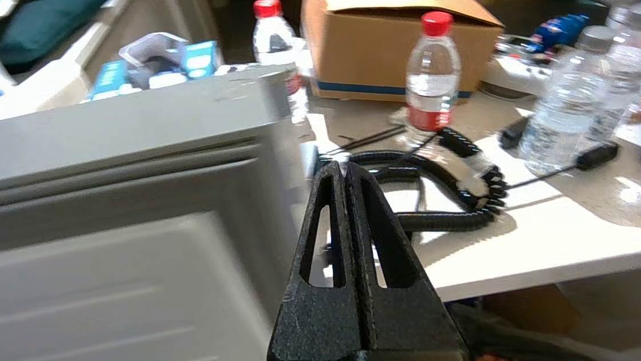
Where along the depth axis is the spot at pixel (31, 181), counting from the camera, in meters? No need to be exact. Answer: I'd say 0.16 meters.
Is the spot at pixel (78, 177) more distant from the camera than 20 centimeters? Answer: no
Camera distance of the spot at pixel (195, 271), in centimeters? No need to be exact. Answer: Its depth is about 20 centimeters.
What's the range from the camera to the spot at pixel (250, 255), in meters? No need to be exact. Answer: 0.21 meters, roughly.
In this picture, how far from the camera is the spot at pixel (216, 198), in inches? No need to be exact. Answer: Around 7 inches.
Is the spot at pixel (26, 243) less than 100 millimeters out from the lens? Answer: no
